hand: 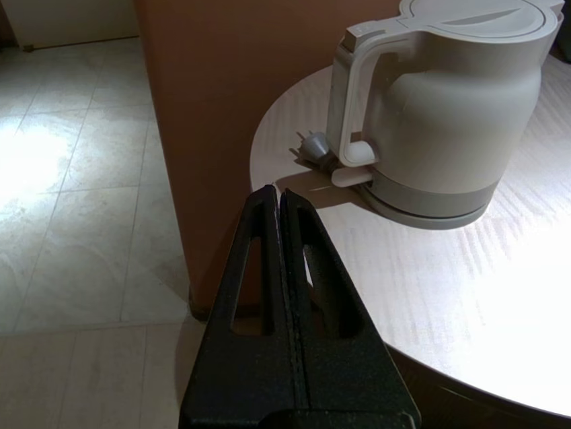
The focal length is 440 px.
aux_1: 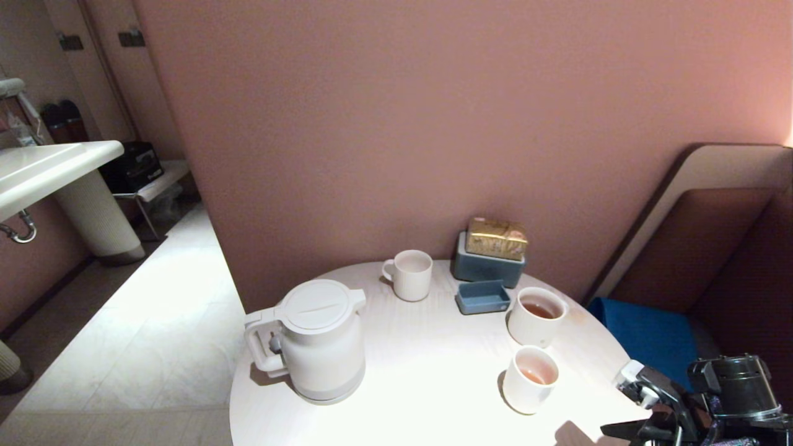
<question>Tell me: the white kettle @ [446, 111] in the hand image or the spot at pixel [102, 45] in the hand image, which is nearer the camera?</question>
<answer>The white kettle @ [446, 111] in the hand image is nearer the lens.</answer>
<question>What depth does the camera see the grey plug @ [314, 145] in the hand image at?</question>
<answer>Estimated at 49.8 cm.</answer>
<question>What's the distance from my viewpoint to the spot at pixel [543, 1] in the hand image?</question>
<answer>About 39.5 cm from the camera.</answer>
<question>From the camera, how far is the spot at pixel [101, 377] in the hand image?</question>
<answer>I'd say 104.9 cm.</answer>
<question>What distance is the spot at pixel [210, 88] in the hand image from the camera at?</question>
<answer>Roughly 73.6 cm.</answer>
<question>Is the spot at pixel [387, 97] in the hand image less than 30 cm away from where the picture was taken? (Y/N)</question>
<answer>N</answer>
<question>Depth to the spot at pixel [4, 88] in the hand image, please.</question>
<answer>It's about 207.9 cm away.</answer>
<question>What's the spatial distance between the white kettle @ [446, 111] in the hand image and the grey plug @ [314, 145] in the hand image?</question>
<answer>It comes to 16.6 cm.</answer>
